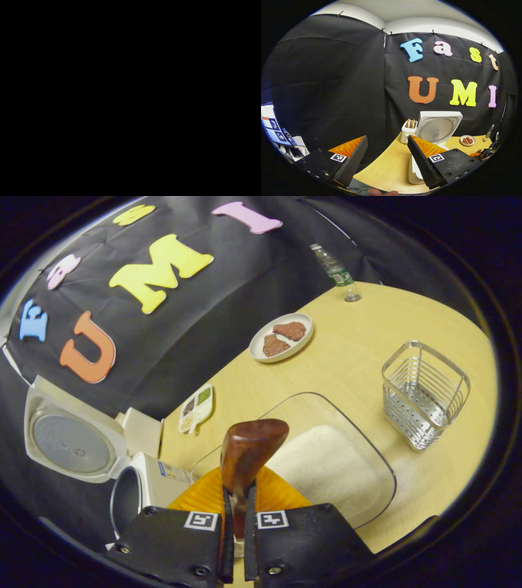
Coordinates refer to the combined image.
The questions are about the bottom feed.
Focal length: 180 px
Input: Could you estimate how far point <151, 330> is from the camera (centimetres)?
Output: 53.4
Input: camera to the dark brown wooden spoon located at <247, 457> distance pls
Use centimetres.
Output: 8.1
Input: Compared with point <283, 305>, is point <373, 343> farther from the camera? Yes or no?
Output: No
